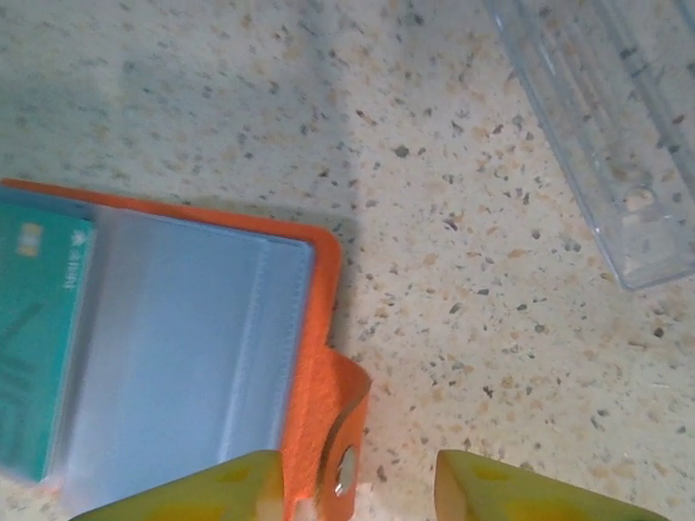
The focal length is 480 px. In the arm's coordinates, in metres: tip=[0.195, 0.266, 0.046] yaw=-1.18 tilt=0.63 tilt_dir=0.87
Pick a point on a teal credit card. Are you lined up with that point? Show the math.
Teal credit card: pixel (31, 253)
Spot straight below the gripper: (401, 440)
Gap right in the image ≈ -0.121 m
Gap up in the image ≈ 0.056 m
Image right, in the arm's axes = (cos(yaw), sin(yaw)) = (cos(-1.18), sin(-1.18)) = (0.381, -0.925)
Image up, in the arm's axes = (-sin(yaw), cos(yaw)) = (0.925, 0.381)
Move = gap right × image right + gap up × image up = -0.121 × (0.381, -0.925) + 0.056 × (0.925, 0.381) = (0.006, 0.133) m
Target = tip + move = (0.195, 0.266) + (0.006, 0.133) = (0.201, 0.399) m
Distance to move = √(0.006² + 0.133²) = 0.133 m
Lined up (within 0.02 m)? 0.133 ≥ 0.02, so no
